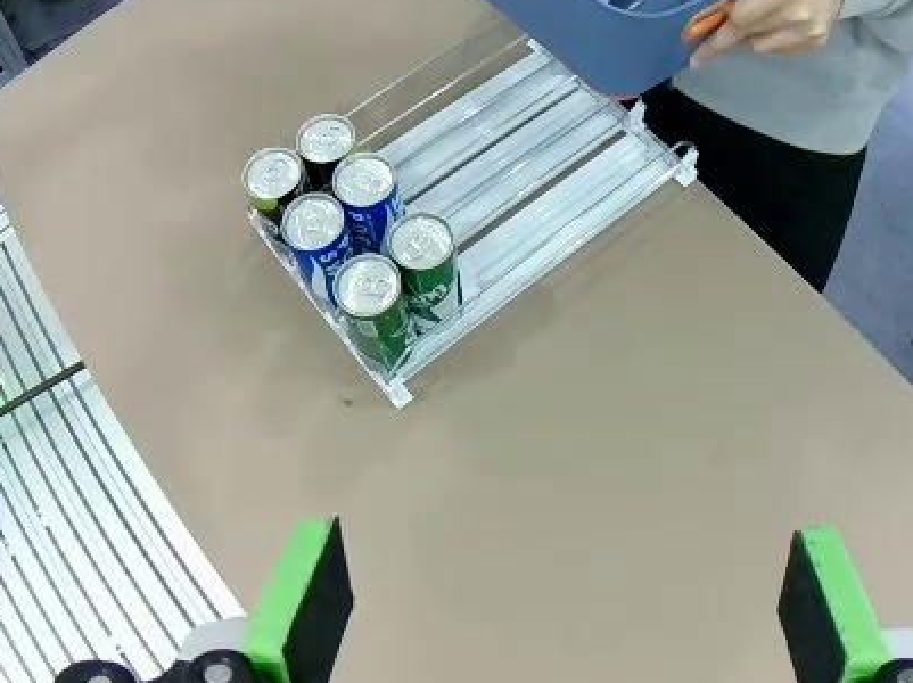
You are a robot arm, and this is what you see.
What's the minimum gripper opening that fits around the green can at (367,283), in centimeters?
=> About 4.7 centimeters.
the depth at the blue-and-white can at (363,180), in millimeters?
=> About 640 millimeters.
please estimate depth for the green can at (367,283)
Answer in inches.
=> About 23.9 inches.
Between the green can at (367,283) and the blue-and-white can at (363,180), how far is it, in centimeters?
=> About 9.1 centimeters.
